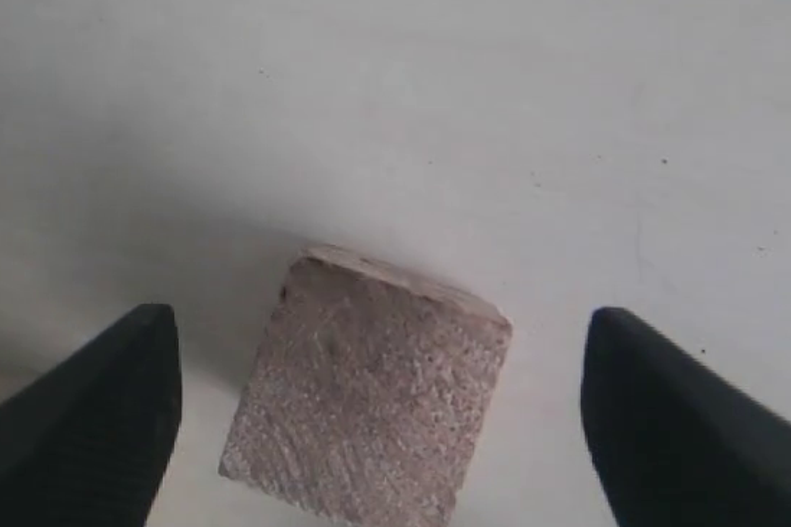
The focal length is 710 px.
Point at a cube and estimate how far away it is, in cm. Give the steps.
Pixel: (358, 422)
Edges: (257, 356), (477, 433)
Span in pixels = √((477 - 257)² + (433 - 356)²) = 233 px
Real span ≈ 4.6 cm
Distance = focal length · real span / span in pixels = 710 · 4.6 / 233 = 14.0 cm
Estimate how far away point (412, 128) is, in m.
0.198
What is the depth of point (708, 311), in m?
0.188
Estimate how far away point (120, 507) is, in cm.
9.6
